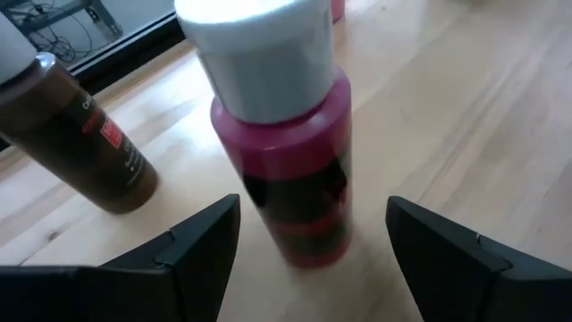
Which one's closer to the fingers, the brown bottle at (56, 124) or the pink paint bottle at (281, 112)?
pink paint bottle
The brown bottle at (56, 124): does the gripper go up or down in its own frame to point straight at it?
up
